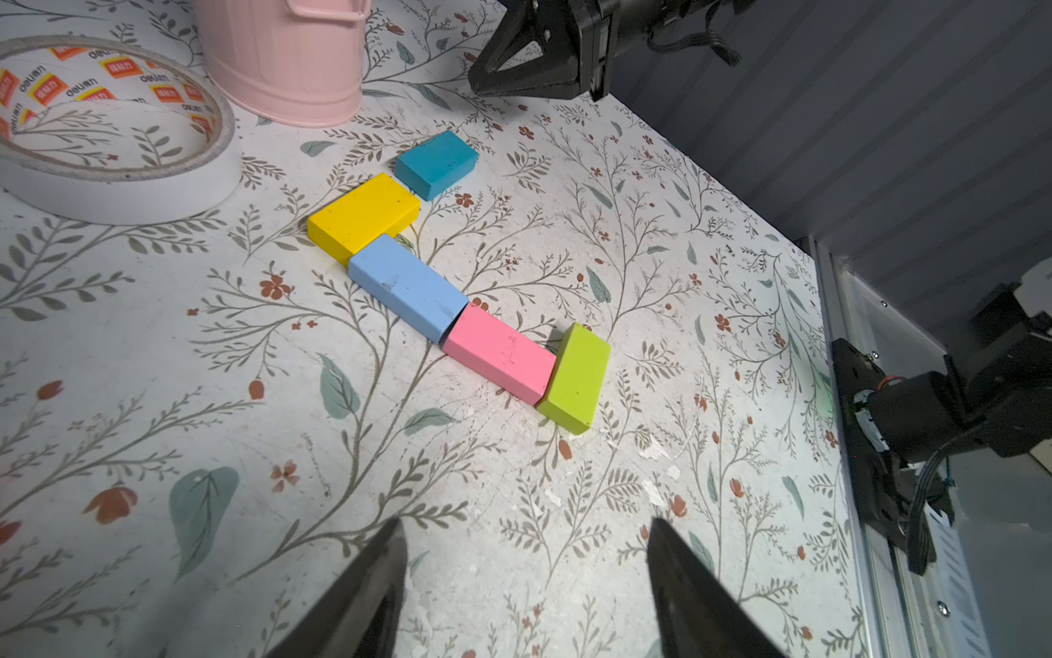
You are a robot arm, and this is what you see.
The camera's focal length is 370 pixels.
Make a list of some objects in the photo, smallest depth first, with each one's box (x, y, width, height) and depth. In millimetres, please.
- blue block: [348, 234, 120, 110], 199 mm
- yellow block: [307, 173, 114, 95], 201 mm
- pink block: [442, 304, 114, 101], 203 mm
- green block: [536, 324, 75, 111], 210 mm
- pink cup: [194, 0, 177, 127], 212 mm
- blue block: [395, 131, 84, 70], 253 mm

